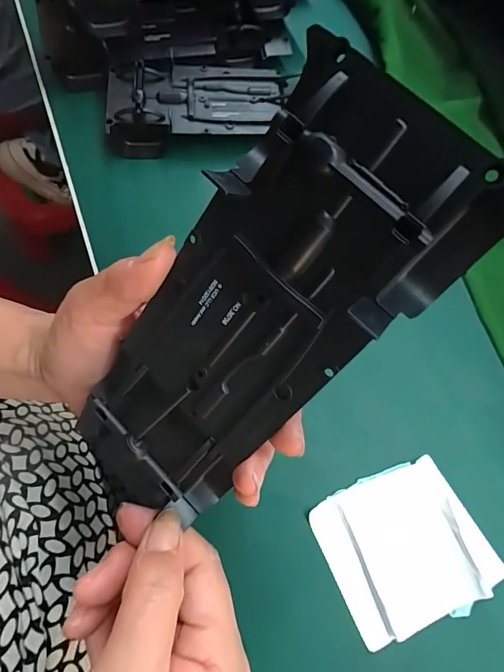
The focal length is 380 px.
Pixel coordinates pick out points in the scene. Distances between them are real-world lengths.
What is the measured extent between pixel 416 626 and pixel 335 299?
18.5 cm

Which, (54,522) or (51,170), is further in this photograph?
(51,170)

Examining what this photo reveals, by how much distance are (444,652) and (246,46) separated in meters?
0.424

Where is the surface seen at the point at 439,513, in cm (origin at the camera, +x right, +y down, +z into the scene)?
(10.4, 9.7, 21.2)

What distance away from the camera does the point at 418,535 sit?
209 millimetres

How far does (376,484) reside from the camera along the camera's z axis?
0.713 feet

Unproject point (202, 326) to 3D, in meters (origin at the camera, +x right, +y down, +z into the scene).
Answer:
(-0.018, -0.004, 0.140)

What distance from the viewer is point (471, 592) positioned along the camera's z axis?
20.1 centimetres

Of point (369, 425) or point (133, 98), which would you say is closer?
point (369, 425)

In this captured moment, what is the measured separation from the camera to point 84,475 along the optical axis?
0.292 metres

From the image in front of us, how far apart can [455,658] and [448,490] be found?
0.076 metres

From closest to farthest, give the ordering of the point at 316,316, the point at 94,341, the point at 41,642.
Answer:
the point at 316,316 → the point at 94,341 → the point at 41,642

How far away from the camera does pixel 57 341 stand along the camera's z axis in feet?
0.575

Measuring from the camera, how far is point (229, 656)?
5.80 inches

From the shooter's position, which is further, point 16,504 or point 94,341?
point 16,504

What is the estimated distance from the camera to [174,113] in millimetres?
271

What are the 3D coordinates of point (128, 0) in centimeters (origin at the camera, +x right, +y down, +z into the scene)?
(-9.0, -24.6, 26.8)

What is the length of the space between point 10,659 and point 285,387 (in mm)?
218

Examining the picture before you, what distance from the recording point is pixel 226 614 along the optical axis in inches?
6.14

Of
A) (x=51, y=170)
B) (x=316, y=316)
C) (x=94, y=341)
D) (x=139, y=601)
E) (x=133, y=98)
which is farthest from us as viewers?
(x=51, y=170)

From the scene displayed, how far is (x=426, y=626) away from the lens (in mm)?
197

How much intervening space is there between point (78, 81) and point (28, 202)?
72.3cm

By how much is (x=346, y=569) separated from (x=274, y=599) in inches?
1.57
